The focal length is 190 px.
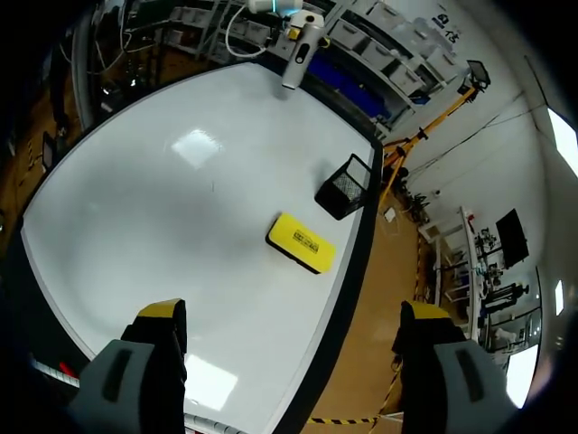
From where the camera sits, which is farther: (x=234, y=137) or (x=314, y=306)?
(x=234, y=137)

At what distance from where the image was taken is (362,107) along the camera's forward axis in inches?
59.09

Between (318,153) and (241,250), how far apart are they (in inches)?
12.08

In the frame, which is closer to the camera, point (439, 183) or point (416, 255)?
point (416, 255)

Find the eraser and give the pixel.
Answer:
(300, 242)

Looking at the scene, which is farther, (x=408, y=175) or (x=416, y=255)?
(x=408, y=175)

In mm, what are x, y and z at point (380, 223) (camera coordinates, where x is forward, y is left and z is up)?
(1786, -877, -26)

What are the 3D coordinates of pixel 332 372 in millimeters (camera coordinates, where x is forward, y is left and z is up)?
(964, -263, -1021)

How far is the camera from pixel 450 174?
1.939m

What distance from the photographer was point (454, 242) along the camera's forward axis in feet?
8.701

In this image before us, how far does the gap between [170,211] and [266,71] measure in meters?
0.616

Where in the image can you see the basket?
(343, 192)

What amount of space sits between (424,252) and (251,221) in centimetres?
258.4

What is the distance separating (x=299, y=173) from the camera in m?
0.384

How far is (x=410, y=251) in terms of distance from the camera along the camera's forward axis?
1.893 meters

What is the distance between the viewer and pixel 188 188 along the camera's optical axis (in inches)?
10.24

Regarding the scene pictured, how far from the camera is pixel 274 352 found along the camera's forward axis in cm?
22.1

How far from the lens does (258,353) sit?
21.2cm

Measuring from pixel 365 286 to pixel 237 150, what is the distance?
1403 millimetres

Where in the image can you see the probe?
[298,56]
